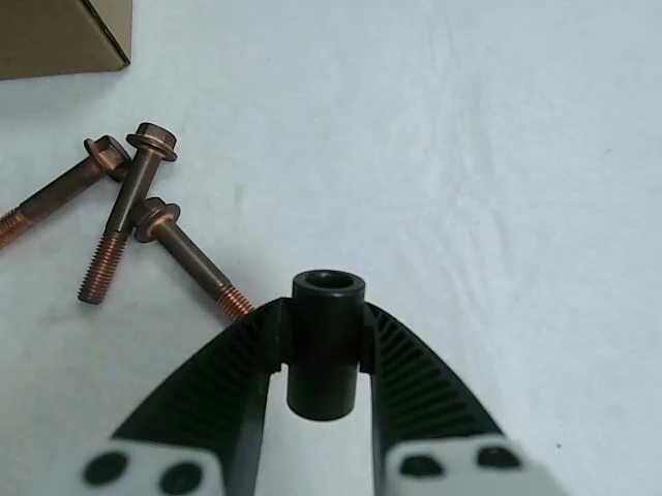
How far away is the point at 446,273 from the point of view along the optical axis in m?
0.189

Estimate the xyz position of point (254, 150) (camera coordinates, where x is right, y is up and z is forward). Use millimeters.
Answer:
(-37, 43, 203)

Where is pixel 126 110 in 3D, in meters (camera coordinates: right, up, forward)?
(-0.095, 0.062, 0.208)

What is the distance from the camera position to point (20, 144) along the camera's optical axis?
205mm

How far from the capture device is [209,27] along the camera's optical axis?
8.63 inches

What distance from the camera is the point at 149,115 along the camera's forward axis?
208mm

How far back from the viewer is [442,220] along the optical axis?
0.637 ft

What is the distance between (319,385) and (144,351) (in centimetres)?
8.8

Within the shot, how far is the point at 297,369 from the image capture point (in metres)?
0.130

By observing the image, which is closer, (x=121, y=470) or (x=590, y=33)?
(x=121, y=470)

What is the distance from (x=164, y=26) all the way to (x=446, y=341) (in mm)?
191

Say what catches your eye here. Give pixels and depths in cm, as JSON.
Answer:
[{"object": "held sleeve", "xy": [328, 351], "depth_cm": 12.6}, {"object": "loose bolts", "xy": [123, 216], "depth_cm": 18.4}]

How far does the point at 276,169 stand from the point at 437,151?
7.0 centimetres

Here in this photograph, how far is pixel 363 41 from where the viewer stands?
0.710 feet

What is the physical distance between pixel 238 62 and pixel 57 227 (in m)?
0.106

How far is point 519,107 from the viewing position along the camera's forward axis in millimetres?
207

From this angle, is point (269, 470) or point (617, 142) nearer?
point (269, 470)

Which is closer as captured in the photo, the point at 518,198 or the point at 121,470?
the point at 121,470
